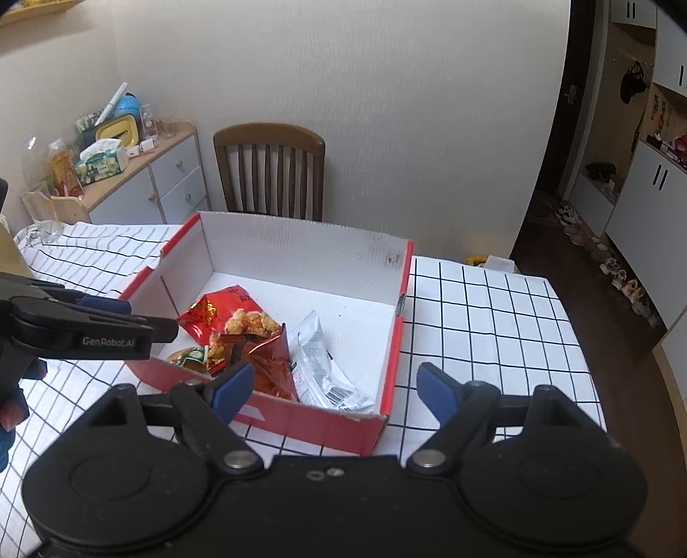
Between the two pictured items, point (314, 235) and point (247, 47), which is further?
point (247, 47)

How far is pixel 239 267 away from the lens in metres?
0.44

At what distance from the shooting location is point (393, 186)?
1.10 metres

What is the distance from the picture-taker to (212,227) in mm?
400

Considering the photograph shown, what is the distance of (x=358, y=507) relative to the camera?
45 mm

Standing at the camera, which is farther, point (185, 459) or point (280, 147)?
point (280, 147)

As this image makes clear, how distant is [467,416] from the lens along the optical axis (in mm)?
72

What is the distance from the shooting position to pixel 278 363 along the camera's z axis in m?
0.29

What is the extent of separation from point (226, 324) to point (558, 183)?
313.0 cm

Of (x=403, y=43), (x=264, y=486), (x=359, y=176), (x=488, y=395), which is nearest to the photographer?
(x=264, y=486)

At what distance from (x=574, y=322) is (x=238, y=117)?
1858mm

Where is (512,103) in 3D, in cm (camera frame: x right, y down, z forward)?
(57.4, -62.0, 79.6)

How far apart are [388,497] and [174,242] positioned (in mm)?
378

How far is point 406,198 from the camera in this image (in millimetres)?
1128

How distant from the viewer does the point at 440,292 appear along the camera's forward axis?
441mm

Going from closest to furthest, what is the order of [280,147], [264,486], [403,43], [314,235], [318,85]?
[264,486]
[314,235]
[403,43]
[318,85]
[280,147]

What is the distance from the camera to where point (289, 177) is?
1.07 m

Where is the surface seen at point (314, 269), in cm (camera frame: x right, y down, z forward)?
(-2.9, -3.0, 40.8)

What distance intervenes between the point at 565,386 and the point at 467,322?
6.49 inches

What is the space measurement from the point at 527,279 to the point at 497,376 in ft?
0.70

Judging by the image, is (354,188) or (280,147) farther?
(354,188)

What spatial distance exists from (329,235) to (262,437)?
234 mm

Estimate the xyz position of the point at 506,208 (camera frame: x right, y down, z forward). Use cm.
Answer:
(65.0, -32.3, 107.6)
